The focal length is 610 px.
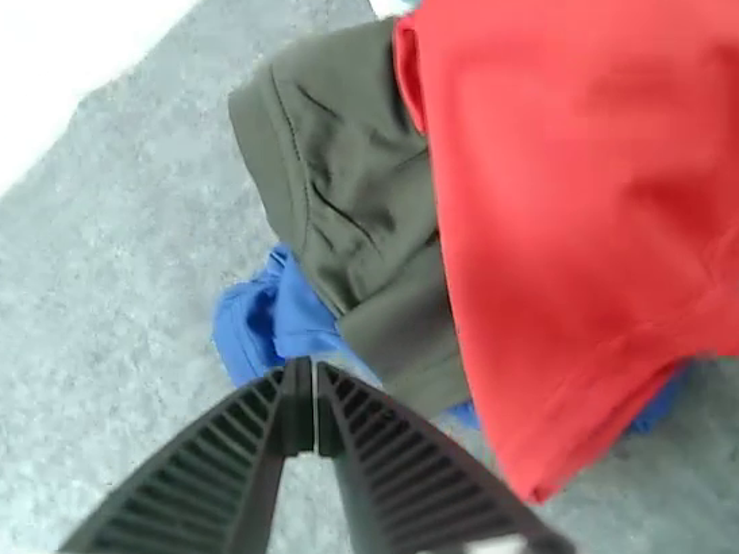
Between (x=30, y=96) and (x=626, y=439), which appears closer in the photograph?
(x=626, y=439)

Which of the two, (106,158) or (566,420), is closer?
(566,420)

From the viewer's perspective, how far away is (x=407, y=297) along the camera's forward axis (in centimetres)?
23.2

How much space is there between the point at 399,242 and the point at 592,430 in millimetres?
99

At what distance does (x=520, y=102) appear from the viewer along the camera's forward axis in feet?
0.603

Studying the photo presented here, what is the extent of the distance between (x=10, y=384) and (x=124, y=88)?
211 millimetres

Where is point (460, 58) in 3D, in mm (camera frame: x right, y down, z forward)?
(28, -67, 189)

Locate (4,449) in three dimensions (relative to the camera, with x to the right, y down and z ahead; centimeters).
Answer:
(-22.0, 10.4, 36.3)

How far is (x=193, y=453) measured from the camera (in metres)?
0.098

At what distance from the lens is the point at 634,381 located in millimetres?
195

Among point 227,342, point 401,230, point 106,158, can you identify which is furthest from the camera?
point 106,158

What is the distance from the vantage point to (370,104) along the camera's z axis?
238mm

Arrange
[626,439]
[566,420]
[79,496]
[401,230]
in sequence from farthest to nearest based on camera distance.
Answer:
[79,496] > [401,230] > [626,439] > [566,420]

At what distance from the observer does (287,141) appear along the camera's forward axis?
0.805 feet

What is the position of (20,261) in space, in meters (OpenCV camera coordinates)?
(-0.239, -0.011, 0.412)

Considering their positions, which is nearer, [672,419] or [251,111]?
[672,419]

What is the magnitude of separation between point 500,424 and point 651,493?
0.058m

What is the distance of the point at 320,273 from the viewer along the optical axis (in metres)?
0.255

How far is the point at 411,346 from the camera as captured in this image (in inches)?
9.54

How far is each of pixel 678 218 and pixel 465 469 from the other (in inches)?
4.97

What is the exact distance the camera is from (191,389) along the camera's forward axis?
1.022 ft

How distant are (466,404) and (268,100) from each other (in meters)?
0.146

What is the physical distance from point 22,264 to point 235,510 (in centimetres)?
39.1
